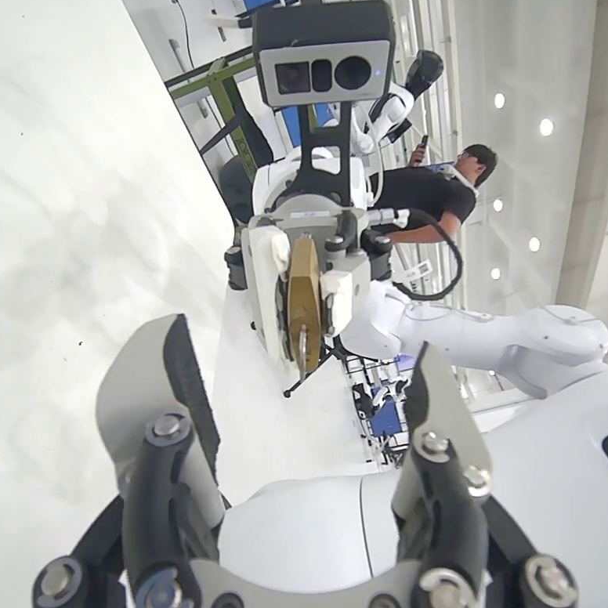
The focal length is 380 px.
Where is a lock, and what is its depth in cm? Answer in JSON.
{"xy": [299, 290], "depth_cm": 13.6}
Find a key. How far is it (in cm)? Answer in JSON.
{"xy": [304, 347], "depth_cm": 14.8}
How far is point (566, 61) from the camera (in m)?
3.60
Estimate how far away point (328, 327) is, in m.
0.15
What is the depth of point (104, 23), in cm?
39.3
